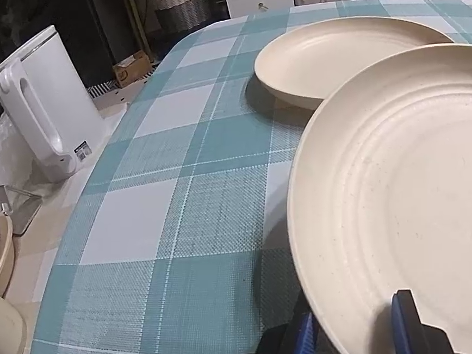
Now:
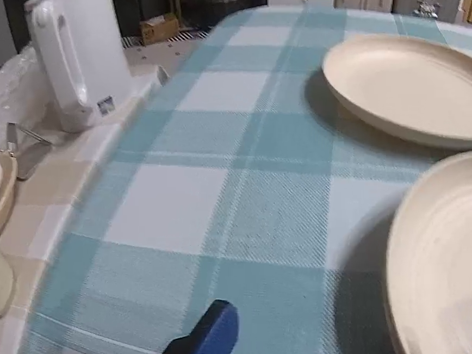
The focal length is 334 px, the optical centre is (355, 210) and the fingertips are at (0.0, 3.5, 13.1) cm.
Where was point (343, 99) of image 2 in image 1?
[275, 90]
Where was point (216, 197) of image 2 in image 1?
[167, 205]
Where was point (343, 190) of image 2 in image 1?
[279, 174]
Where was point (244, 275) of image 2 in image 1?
[191, 269]
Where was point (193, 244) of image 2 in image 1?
[150, 251]
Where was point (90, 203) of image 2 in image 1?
[67, 236]
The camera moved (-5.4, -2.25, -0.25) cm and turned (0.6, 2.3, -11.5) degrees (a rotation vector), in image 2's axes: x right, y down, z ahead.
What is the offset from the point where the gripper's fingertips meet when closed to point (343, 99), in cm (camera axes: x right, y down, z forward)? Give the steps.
Same point in image 1: (275, 90)
Lens distortion: too large to triangulate
Depth ≈ 29.5 cm
Right of the camera ≈ -1.0 cm
Down from the camera ≈ -10.2 cm
Offset = (right, down, depth) − fingertips = (-1.0, -10.2, 29.5) − (0.0, 3.5, 13.1) = (-1.0, -13.7, 16.4) cm
If I closed now, would that point be between the fingertips? no
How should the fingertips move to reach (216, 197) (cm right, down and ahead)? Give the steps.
Same point in image 1: (167, 205)
Lens distortion: too large to triangulate
Depth ≈ 23.8 cm
Right of the camera ≈ -10.5 cm
Down from the camera ≈ -1.0 cm
Offset = (right, down, depth) − fingertips = (-10.5, -1.0, 23.8) − (0.0, 3.5, 13.1) = (-10.5, -4.5, 10.7) cm
If I closed now, would that point be between the fingertips? no
